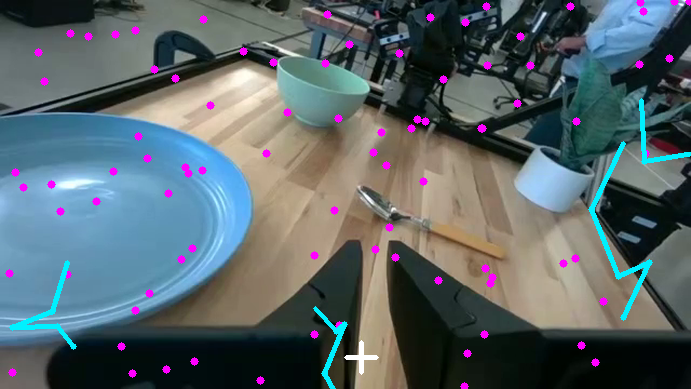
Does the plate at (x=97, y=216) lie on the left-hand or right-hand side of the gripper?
left
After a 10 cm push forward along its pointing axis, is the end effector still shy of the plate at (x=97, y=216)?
yes
